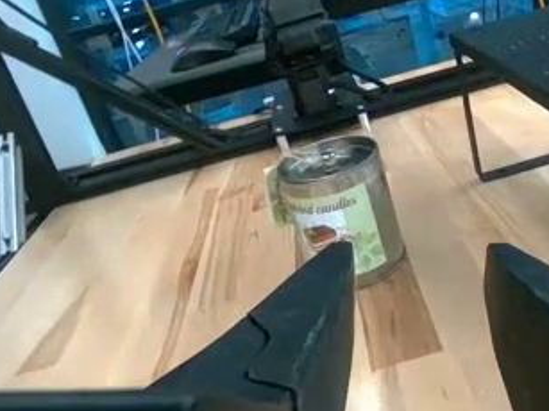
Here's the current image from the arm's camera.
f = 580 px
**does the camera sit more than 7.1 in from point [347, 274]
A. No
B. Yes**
A

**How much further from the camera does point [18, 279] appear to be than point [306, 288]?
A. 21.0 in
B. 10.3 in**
A

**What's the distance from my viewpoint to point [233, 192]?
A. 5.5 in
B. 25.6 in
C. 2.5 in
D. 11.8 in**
B

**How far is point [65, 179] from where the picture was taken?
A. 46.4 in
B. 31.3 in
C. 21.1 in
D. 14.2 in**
B

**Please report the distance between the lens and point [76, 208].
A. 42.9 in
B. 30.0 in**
B

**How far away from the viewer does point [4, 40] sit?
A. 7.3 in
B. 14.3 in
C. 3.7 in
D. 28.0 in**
D

